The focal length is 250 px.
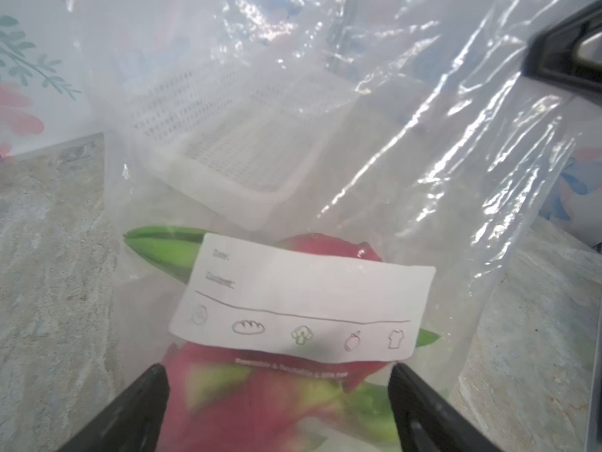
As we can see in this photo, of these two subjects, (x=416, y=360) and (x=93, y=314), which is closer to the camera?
(x=93, y=314)

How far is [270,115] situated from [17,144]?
0.408 metres

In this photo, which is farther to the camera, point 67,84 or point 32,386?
point 67,84

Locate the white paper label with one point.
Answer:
[304, 301]

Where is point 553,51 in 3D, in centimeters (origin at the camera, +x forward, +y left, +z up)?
(12.3, -11.1, 7.2)

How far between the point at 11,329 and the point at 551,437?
56.2 centimetres

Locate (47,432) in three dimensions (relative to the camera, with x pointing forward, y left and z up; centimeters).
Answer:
(18.7, 20.6, -15.7)

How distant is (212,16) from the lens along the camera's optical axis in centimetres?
45.1

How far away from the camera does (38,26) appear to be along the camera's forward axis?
300mm

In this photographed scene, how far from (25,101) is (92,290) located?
28.7cm

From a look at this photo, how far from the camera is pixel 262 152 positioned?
1.468 feet

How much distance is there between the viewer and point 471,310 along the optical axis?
365 millimetres

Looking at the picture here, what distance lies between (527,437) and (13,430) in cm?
48.3

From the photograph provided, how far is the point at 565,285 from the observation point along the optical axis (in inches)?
17.36

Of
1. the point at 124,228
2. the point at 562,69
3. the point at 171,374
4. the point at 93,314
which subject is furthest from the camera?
the point at 124,228

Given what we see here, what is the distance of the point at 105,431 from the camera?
0.059 metres

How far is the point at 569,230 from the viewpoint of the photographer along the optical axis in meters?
0.578

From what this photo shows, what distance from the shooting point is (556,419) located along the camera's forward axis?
305 mm
